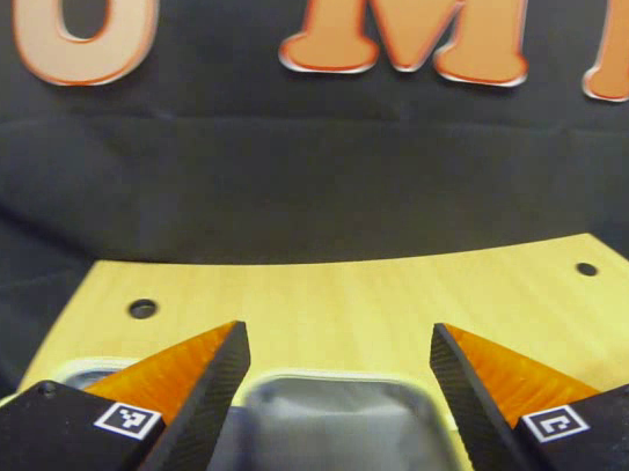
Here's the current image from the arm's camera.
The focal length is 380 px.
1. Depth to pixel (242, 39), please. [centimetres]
It's roughly 41.5 centimetres from the lens.
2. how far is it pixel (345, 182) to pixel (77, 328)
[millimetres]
Estimated: 529 millimetres.
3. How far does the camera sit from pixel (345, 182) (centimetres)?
It's about 59.5 centimetres away.
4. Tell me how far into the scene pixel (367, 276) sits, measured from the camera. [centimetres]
Estimated at 68.9 centimetres.
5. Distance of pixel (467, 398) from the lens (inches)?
Maybe 4.0 inches.
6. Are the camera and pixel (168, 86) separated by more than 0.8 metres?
no
